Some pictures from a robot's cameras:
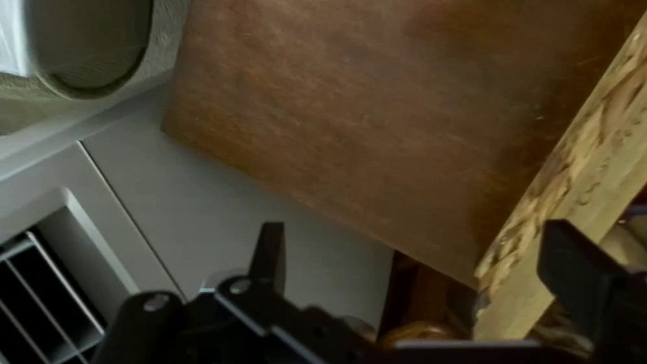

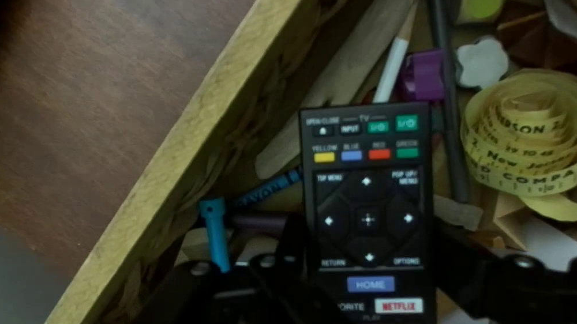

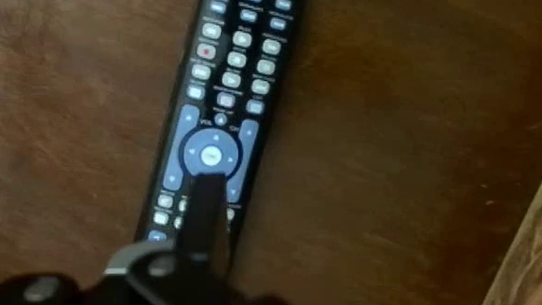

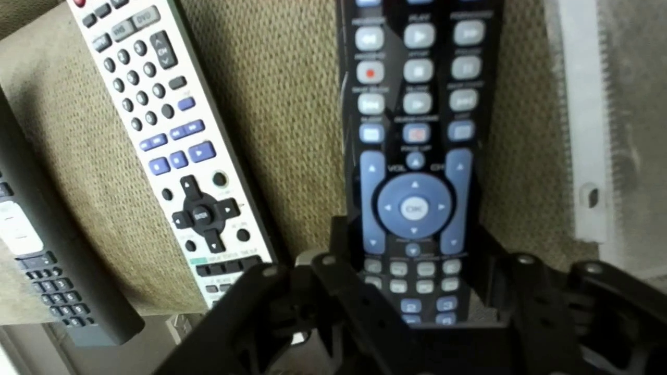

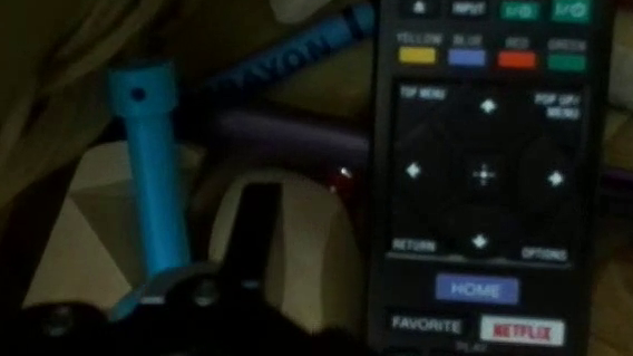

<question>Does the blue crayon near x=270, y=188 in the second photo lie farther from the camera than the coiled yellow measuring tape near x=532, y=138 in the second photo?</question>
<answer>yep</answer>
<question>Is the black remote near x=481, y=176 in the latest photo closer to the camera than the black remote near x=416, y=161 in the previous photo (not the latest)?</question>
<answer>nope</answer>
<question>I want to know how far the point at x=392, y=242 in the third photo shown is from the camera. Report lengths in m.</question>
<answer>~0.363 m</answer>
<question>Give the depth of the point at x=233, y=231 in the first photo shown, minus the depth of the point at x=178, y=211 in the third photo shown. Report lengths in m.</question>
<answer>0.176 m</answer>
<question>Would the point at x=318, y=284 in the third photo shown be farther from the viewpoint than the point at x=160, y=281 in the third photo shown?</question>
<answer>yep</answer>
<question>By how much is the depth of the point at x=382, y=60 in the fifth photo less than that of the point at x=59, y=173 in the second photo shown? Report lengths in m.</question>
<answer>0.106 m</answer>
